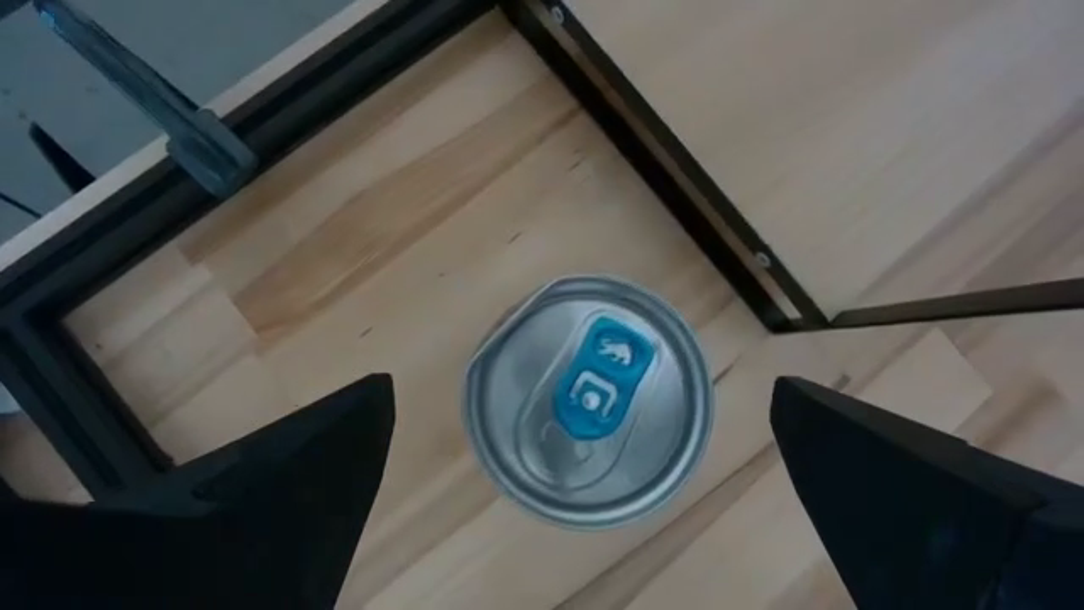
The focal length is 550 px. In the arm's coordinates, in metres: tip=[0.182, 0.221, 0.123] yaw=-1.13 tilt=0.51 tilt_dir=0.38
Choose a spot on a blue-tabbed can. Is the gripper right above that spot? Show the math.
Blue-tabbed can: pixel (590, 402)
Spot straight below the gripper: (595, 406)
Offset right in the image: about -0.001 m
Offset up in the image: about 0.000 m
Image right, in the arm's axes = (cos(yaw), sin(yaw)) = (cos(-1.13), sin(-1.13)) = (0.427, -0.904)
Image up, in the arm's axes = (-sin(yaw), cos(yaw)) = (0.904, 0.427)
Move = offset right * image right + offset up * image up = -0.001 * (0.427, -0.904) + 0.000 * (0.904, 0.427) = (0.000, 0.001) m
Goal = tip + move = (0.182, 0.221) + (0.000, 0.001) = (0.182, 0.222) m
Distance to move = sqrt(0.000^2 + 0.001^2) = 0.001 m
Lined up (within 0.02 m)? 0.001 < 0.02, so yes
